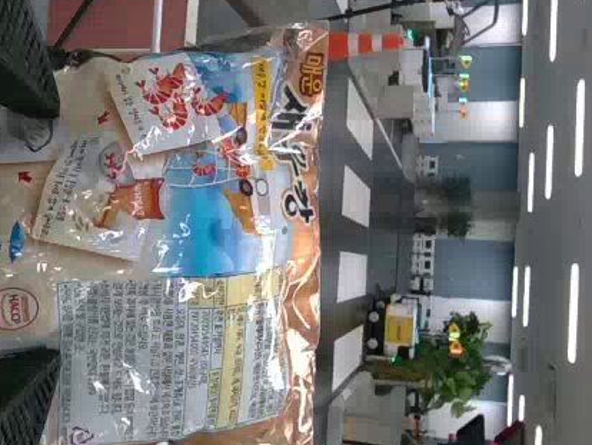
Give me the range from the camera to point (x=13, y=209).
0.164 m
Give me the range from the camera to point (x=45, y=83).
0.151 m
Give me the range from the camera to point (x=292, y=342).
0.209 m
